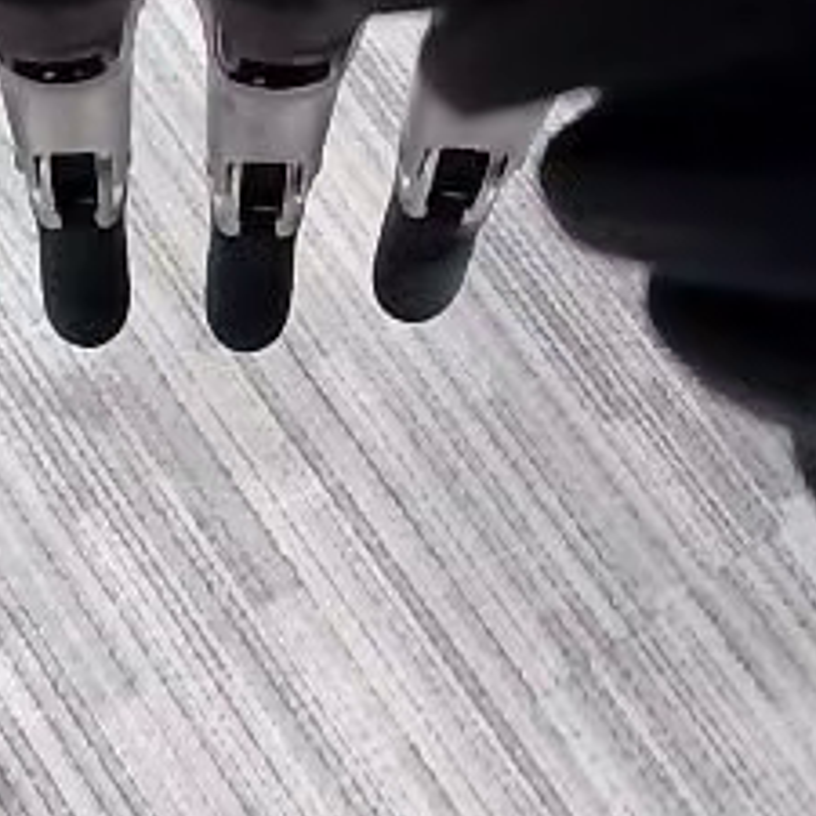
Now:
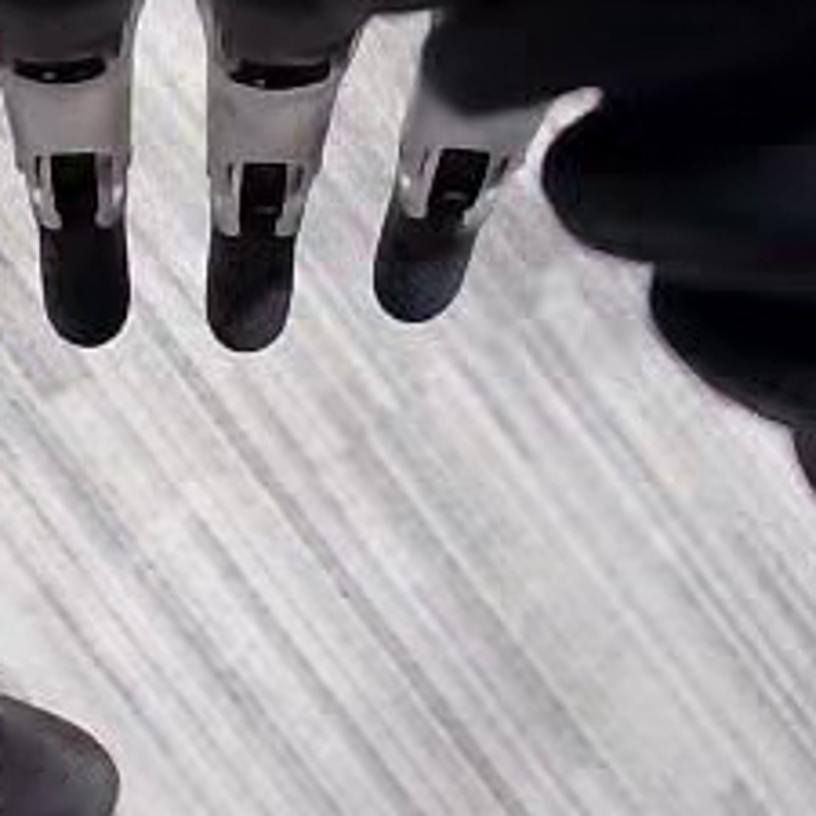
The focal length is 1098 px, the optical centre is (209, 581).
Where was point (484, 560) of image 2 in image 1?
[721, 807]
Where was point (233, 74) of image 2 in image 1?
on the gripper
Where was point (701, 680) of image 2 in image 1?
out of view
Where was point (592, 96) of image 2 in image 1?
on the gripper
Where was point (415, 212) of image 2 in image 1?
on the gripper
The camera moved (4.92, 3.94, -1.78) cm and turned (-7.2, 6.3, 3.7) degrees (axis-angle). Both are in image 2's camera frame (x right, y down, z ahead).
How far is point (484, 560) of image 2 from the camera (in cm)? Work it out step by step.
Same point in image 1: (721, 807)
Lens distortion: small
Corrected for the turn = (721, 807) rotated by (7.2, -6.3, -3.7) degrees = (582, 632)
Parallax in x = 582 - 484 = 98 px
Pixels from centre = 582 - 209 = 373 px
Depth = (focal length * move right - pixels from centre * move ahead) / parallax = (1098 * 4.92 - 373 * (-1.78)) / 98 = (5402.16 - (-663.94)) / 98 = 6066.1 / 98 = 61.9 cm
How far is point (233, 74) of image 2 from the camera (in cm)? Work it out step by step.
Same point in image 1: it moves with the camera, so can't triangulate
Depth by eye: about 13.2 cm
